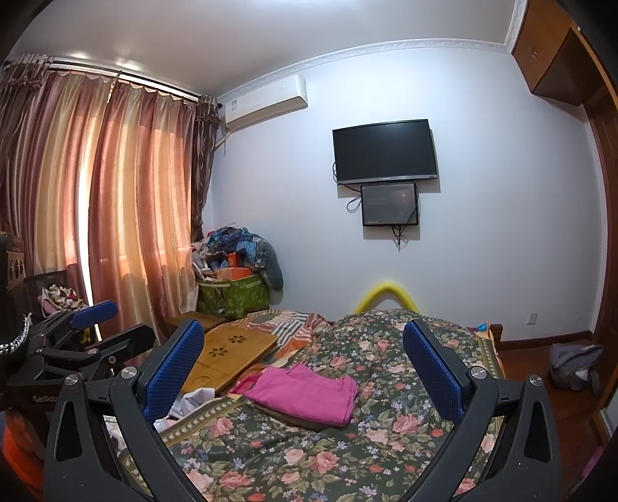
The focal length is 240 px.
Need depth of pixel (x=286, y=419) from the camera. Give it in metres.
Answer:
0.46
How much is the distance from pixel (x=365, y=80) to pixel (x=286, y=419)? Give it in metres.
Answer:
2.16
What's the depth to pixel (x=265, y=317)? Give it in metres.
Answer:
1.36
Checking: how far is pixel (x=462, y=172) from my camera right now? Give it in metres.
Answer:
1.32
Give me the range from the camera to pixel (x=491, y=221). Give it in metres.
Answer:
1.26
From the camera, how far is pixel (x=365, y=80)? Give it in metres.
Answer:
1.50
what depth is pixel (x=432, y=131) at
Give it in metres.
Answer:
1.36
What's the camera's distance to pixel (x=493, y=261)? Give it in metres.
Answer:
1.28
